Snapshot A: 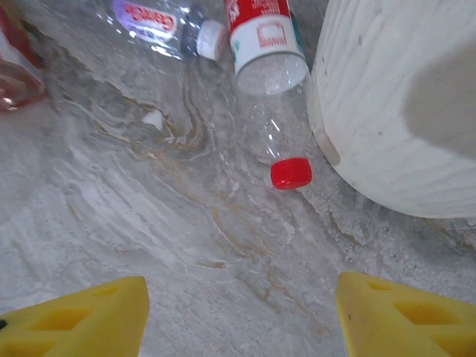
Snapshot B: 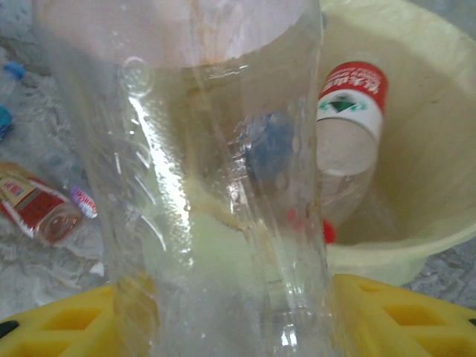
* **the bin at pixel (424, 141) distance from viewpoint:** 272 mm.
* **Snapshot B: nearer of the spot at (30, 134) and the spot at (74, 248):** The spot at (74, 248).
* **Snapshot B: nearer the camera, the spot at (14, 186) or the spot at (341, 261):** The spot at (341, 261).
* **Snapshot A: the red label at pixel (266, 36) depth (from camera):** 231 mm.
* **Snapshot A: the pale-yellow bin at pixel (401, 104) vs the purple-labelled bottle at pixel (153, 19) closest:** The pale-yellow bin.
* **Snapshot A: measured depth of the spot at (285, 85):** 268 mm.
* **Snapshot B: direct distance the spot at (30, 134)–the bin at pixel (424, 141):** 622 mm.
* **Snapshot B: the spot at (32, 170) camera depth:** 495 mm.
